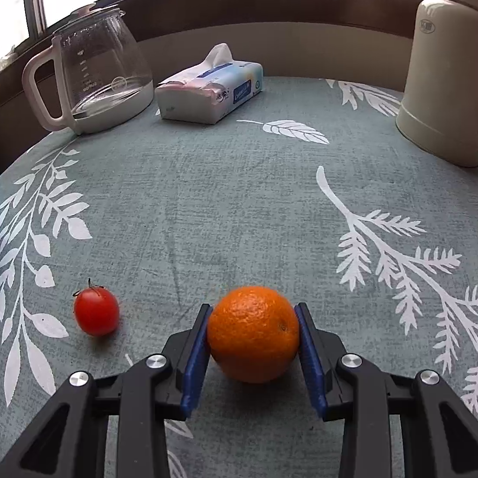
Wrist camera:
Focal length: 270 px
How far does the tissue pack near column 208, row 92 lie from the point of view of this shot?

257 millimeters.

how wide the orange near column 253, row 333 is?

36 millimeters.

what is distance between the tissue pack near column 208, row 92 and the table near column 213, row 200

149 millimeters.

Work out whether the tomato near column 96, row 310 or the table near column 213, row 200 is the more distant one.

The table.

